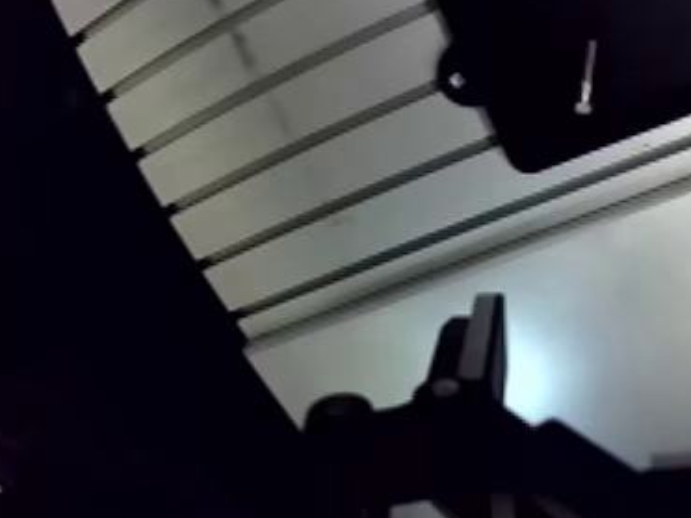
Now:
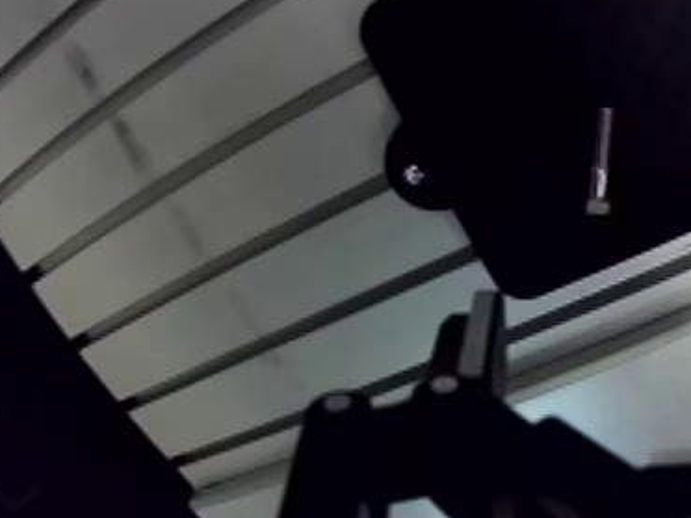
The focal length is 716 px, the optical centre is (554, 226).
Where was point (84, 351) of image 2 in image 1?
[174, 217]
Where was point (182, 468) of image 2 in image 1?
[241, 320]
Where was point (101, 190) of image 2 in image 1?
[214, 85]
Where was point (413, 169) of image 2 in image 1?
[457, 76]
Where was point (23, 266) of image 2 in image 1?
[132, 146]
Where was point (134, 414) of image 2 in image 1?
[207, 273]
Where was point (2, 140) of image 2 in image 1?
[132, 44]
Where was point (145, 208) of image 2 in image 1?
[249, 100]
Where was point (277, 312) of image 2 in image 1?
[343, 183]
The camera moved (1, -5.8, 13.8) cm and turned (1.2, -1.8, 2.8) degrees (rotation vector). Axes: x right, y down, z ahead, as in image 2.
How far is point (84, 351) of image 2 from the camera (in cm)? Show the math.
In image 1: (174, 217)
Lens distortion: too large to triangulate
Estimated depth: about 35.5 cm
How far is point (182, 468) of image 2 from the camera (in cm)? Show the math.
In image 1: (241, 320)
Lens distortion: too large to triangulate
Estimated depth: about 39.6 cm
